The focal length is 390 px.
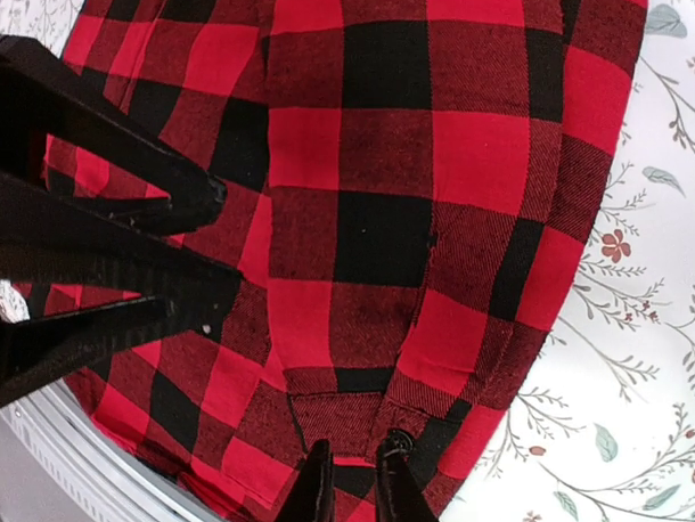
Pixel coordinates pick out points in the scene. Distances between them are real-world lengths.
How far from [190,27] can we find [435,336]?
8.17 inches

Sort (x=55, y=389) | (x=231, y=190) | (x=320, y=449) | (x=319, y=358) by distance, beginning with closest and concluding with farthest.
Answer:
(x=320, y=449) < (x=319, y=358) < (x=231, y=190) < (x=55, y=389)

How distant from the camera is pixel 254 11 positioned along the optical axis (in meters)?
0.171

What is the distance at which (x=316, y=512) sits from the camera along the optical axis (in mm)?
62

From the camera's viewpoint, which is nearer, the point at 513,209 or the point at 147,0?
the point at 513,209

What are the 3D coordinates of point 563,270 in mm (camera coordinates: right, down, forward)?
(87, 4, 140)

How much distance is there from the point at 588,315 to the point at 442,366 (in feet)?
0.225

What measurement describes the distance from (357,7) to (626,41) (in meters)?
0.118

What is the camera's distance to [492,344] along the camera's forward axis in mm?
139

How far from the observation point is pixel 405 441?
15.0 centimetres

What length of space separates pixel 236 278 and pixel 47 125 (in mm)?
65

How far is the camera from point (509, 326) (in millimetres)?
137

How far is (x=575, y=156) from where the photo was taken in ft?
0.431

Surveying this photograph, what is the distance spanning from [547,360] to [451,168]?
0.092 m

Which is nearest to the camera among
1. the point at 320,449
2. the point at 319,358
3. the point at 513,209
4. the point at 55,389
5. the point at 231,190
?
the point at 320,449

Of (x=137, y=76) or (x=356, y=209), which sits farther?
(x=137, y=76)

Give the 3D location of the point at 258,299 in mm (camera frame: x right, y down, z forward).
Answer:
(-42, 18, 180)

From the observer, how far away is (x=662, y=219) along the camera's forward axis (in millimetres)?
129

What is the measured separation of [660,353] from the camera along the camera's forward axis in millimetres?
133

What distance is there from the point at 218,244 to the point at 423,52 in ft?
0.422

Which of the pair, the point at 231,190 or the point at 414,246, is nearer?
the point at 414,246

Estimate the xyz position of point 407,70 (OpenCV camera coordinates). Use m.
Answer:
(0.024, -0.076, 0.142)

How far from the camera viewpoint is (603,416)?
0.469 feet
